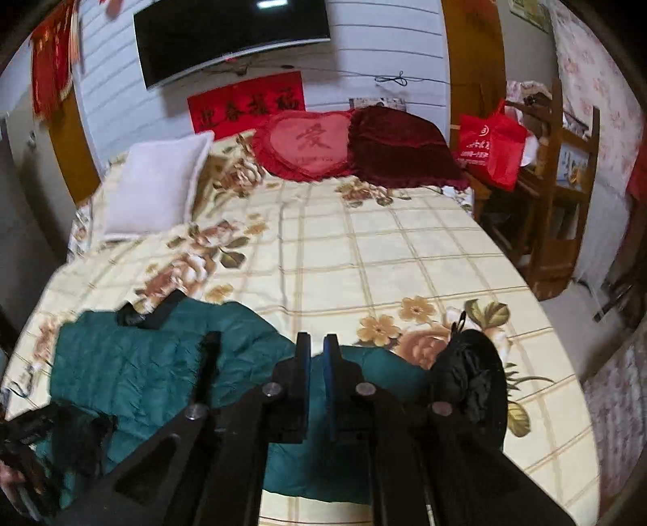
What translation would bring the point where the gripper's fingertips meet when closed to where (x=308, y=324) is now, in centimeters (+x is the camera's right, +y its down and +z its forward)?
(-0.7, 3.2, 22.3)

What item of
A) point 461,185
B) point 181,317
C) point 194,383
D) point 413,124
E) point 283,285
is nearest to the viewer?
point 194,383

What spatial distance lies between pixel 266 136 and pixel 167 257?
620 millimetres

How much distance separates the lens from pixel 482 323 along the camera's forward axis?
0.304 m

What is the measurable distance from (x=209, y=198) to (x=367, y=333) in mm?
750

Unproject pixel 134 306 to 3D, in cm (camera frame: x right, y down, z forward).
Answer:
(-37.6, 6.2, 42.5)

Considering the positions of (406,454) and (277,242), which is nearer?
(406,454)

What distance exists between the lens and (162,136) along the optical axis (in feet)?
2.792

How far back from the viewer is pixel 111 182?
72.4cm

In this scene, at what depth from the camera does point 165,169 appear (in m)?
0.665

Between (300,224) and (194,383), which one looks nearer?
(194,383)

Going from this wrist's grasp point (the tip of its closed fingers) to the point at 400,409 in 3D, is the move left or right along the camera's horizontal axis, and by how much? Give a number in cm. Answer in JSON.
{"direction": "right", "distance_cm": 2.6}

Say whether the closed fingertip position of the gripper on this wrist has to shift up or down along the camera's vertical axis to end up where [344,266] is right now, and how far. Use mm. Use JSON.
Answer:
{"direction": "up", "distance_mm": 55}

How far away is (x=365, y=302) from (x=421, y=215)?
0.306m

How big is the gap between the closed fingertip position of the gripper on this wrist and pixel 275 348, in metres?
0.183

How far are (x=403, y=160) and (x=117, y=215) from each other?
105.4cm

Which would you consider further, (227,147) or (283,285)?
(227,147)

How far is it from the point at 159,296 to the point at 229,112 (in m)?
0.831

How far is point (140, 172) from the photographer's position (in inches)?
25.91

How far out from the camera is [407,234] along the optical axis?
0.485m

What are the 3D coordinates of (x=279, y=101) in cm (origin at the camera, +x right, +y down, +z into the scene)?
(-13.3, -71.3, 82.1)

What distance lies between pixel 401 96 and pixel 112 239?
127.4cm

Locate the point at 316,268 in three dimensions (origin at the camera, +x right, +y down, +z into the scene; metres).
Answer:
(0.008, -0.015, 0.439)

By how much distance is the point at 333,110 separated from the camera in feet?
2.796

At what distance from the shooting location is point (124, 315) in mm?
365

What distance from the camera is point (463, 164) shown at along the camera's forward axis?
0.814 metres

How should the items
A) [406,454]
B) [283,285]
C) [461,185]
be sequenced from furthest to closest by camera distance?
[461,185], [283,285], [406,454]
